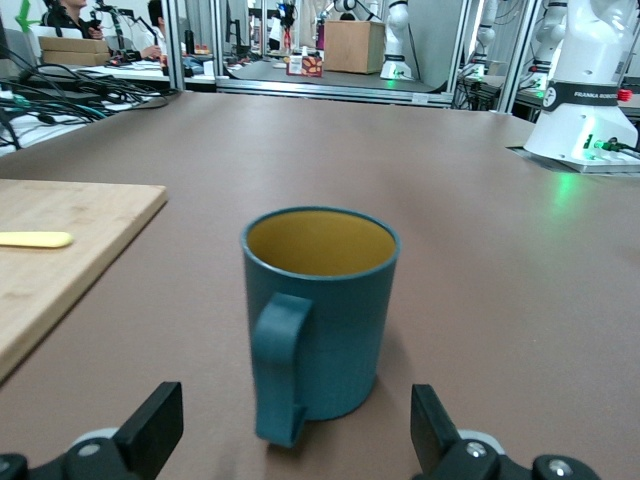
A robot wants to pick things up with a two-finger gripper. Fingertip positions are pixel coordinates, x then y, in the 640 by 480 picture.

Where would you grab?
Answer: [[236, 275], [402, 297]]

